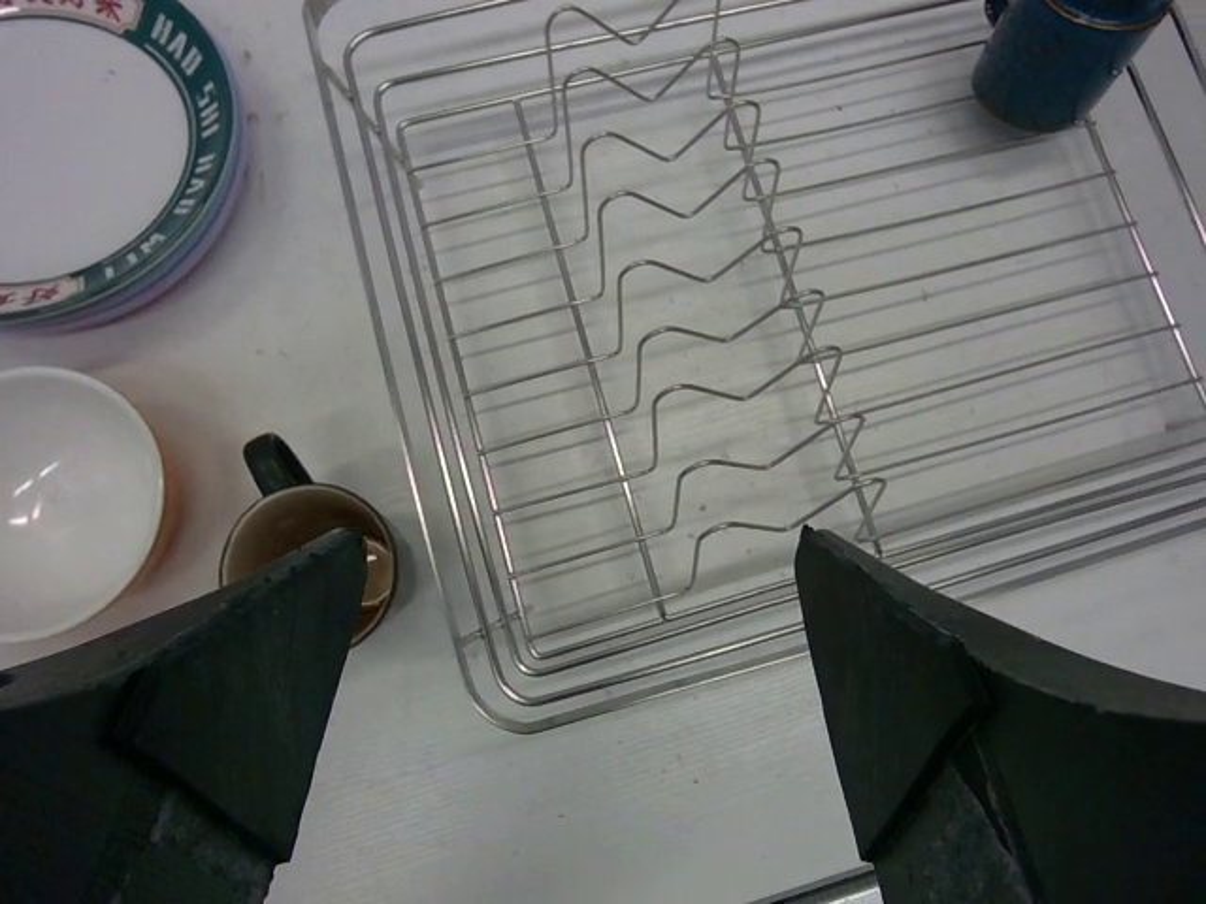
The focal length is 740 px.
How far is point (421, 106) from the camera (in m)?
0.403
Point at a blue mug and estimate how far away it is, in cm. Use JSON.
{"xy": [1058, 55], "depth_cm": 34.3}
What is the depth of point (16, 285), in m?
0.332
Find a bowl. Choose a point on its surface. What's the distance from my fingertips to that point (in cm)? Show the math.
Where the fingertips would meet: pixel (574, 579), depth: about 14.8 cm
Bowl: pixel (81, 462), depth: about 34.5 cm
Forward = object depth - fingertip depth = 34.5 - 14.8 = 19.7 cm
Right of the fingertips: about -24.5 cm
Down from the fingertips: about -2.2 cm
Distance = sqrt(forward^2 + right^2 + down^2) = sqrt(19.7^2 + (-24.5)^2 + (-2.2)^2) = 31.5 cm
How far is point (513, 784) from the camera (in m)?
0.352
